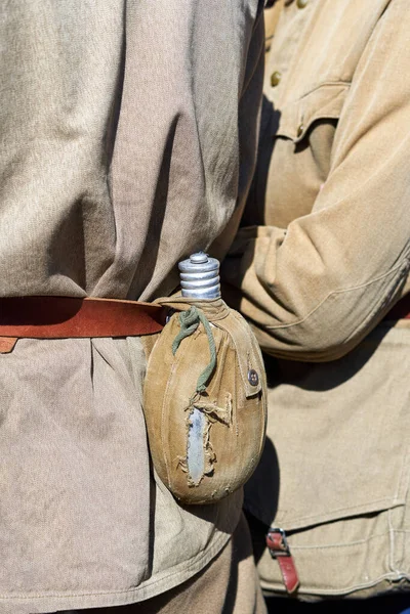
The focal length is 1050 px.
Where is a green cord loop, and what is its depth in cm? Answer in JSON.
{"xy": [189, 330], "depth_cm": 81.7}
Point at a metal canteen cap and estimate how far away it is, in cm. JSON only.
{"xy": [200, 276], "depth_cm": 83.5}
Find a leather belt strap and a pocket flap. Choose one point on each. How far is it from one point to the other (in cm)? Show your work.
Leather belt strap: pixel (283, 558), depth ≈ 109.3 cm
Pocket flap: pixel (312, 110), depth ≈ 103.5 cm
Gap across the image ≈ 45.9 cm
Depth gap = 109.3 - 103.5 = 5.8 cm
Distance = sqrt(gap across the image^2 + depth gap^2) = sqrt(45.9^2 + 5.8^2) = 46.3 cm
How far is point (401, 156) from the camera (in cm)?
92.3
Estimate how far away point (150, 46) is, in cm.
78.5
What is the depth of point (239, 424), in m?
0.822
